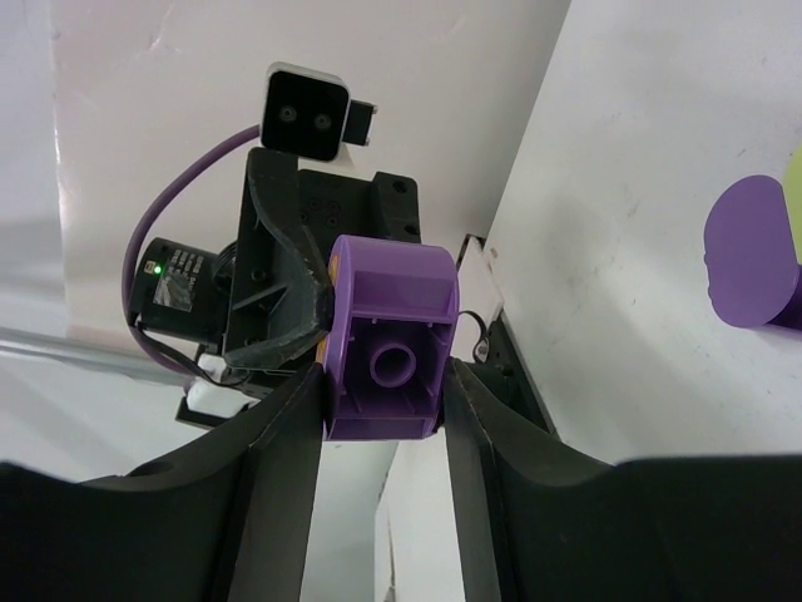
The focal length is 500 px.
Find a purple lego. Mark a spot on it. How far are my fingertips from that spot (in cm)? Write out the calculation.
Where the fingertips would meet: at (386, 368), depth ~ 14.9 cm
Purple lego: at (385, 350), depth ~ 14.5 cm
Forward = object depth - fingertip depth = 14.5 - 14.9 = -0.4 cm
Right of the fingertips ~ 0.0 cm
Down from the fingertips ~ -0.6 cm
Distance = sqrt(forward**2 + right**2 + down**2) = sqrt((-0.4)**2 + 0.0**2 + (-0.6)**2) = 0.7 cm
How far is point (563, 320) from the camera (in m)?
0.387
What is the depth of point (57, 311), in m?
0.705
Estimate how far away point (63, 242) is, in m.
0.659
